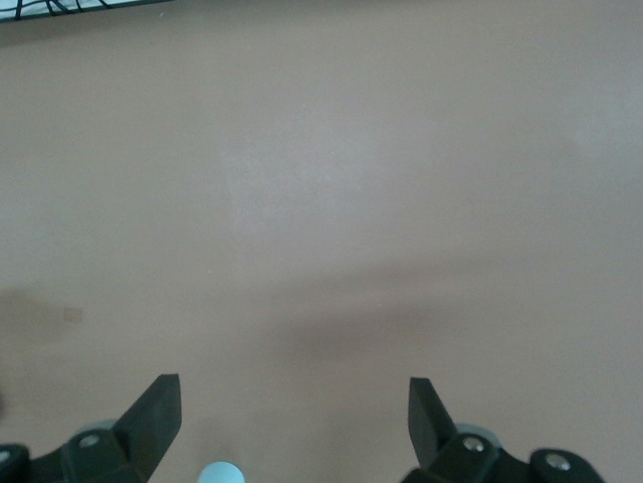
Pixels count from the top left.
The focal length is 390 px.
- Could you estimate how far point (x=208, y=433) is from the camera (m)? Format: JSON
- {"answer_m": 0.637}
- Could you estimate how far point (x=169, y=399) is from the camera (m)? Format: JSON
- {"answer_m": 0.140}
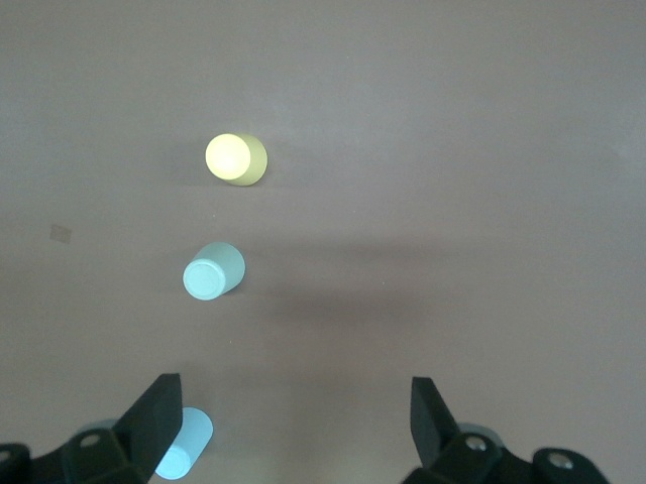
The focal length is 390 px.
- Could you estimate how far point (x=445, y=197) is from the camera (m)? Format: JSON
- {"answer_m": 0.575}
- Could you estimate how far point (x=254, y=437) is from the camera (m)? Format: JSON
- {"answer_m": 0.641}
